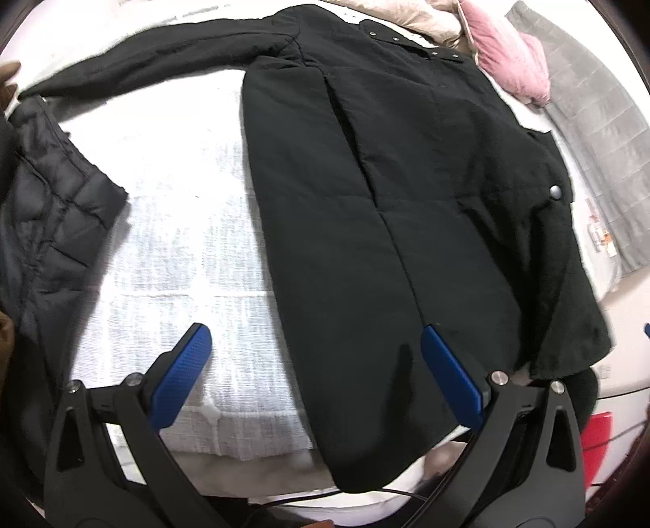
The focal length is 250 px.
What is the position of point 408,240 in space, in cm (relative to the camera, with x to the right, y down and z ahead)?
(6.1, -1.3, 15.7)

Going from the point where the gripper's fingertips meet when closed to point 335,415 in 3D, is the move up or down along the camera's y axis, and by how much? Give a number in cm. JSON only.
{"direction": "down", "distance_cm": 4.5}

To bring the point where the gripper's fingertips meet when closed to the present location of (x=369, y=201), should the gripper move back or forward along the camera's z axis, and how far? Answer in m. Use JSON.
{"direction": "forward", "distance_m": 0.029}

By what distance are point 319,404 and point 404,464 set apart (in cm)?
7.0

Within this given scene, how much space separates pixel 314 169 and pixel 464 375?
14.2 centimetres

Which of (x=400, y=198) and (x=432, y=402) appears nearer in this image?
(x=432, y=402)

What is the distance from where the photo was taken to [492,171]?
0.585ft

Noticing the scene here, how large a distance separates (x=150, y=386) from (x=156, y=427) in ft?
0.046

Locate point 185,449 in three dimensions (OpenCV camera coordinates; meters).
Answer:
(-0.072, 0.105, 0.093)

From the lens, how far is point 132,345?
4.11 inches

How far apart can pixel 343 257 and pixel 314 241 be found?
0.060ft

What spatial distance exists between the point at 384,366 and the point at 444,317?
0.055 m

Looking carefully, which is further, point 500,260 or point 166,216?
point 500,260

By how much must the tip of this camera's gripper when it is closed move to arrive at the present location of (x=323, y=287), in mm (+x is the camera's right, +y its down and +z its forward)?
(4, -20, 1)

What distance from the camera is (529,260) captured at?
0.167 meters

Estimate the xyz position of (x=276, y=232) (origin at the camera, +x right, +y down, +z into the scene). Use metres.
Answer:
(-0.022, -0.015, 0.135)

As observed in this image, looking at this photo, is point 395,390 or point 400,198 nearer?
point 395,390

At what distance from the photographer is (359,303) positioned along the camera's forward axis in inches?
5.23

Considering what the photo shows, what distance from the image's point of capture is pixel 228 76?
0.637 ft

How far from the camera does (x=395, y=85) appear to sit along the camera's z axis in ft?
0.618

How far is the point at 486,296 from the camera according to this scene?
6.43 inches

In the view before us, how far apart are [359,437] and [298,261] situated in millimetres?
102

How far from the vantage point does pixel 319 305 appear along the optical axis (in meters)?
0.128

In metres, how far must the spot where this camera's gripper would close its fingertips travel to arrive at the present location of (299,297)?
0.018

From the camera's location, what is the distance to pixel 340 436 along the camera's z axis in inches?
4.15
